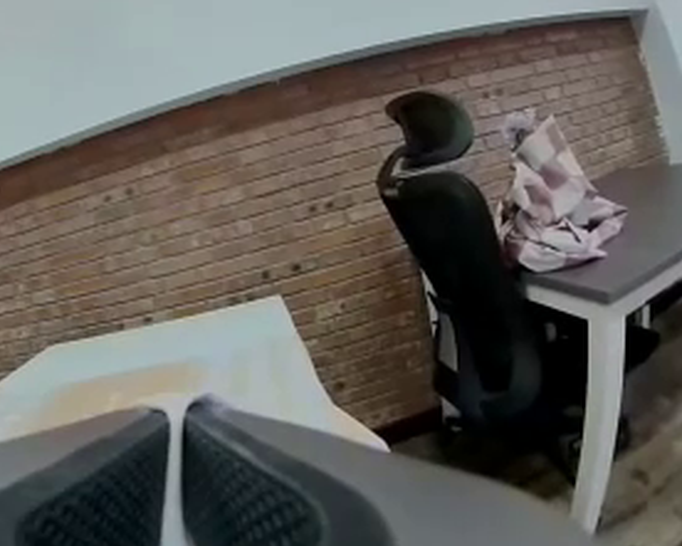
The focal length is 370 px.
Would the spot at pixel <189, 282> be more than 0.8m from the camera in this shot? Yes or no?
Yes.

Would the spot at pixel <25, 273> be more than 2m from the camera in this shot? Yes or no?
No.

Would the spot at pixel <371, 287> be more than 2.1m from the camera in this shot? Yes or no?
No.

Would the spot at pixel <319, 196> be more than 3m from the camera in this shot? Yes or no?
No.

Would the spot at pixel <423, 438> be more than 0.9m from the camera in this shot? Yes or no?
Yes.

